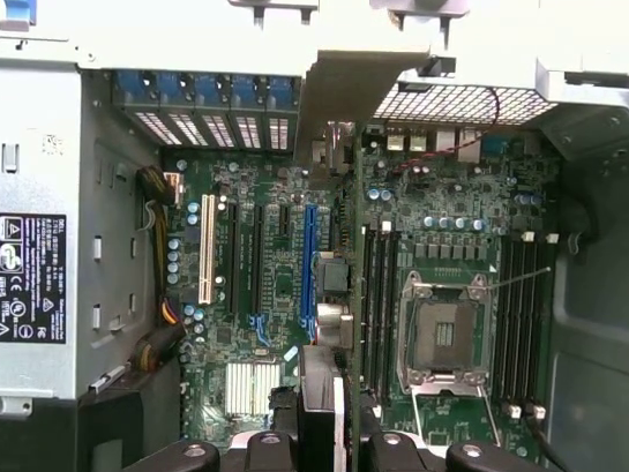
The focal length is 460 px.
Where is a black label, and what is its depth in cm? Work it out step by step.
Position in the image: (13, 249)
Edges: (15, 212), (15, 342)
Size in pixels = 342 - 212 = 130 px
Real size ≈ 6.4 cm
Distance = focal length · real size / size in pixels = 460 · 6.4 / 130 = 22.6 cm
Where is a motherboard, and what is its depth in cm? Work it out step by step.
Position in the image: (264, 238)
Edges: (167, 287), (549, 298)
Size in pixels = √((549 - 167)² + (298 - 287)²) = 382 px
Real size ≈ 31.7 cm
Distance = focal length · real size / size in pixels = 460 · 31.7 / 382 = 38.2 cm
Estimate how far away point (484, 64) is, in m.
0.221
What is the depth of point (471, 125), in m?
0.337
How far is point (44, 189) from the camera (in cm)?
22.2
